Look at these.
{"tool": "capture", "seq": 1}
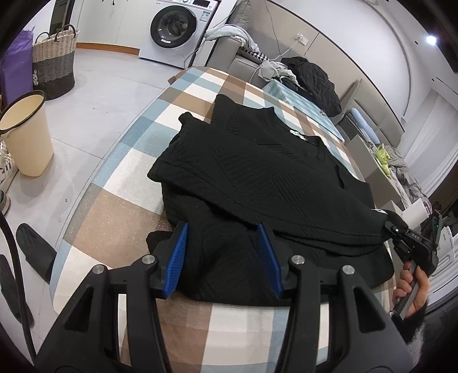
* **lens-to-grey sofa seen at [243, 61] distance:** 1.6 meters.
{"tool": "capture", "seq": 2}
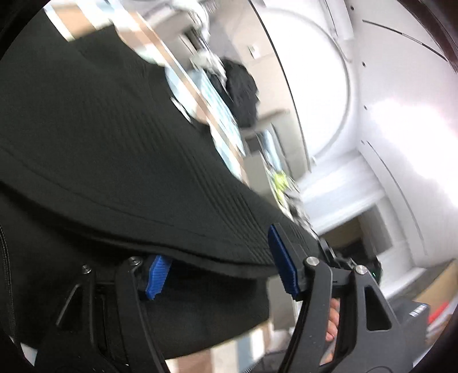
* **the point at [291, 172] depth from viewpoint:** 4.2 meters.
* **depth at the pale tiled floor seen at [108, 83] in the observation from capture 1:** 1.2 meters.
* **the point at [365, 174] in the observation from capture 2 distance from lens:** 3.5 meters.
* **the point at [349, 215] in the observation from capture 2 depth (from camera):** 3.3 meters.
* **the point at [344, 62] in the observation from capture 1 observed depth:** 2.0 meters.
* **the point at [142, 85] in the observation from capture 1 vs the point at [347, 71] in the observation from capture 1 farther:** The point at [347, 71] in the observation from capture 1.
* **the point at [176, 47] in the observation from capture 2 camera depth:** 1.3 meters.
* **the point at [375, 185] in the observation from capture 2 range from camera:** 3.2 meters.
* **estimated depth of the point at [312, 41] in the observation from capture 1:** 1.9 meters.
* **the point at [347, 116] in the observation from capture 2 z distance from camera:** 3.3 meters.
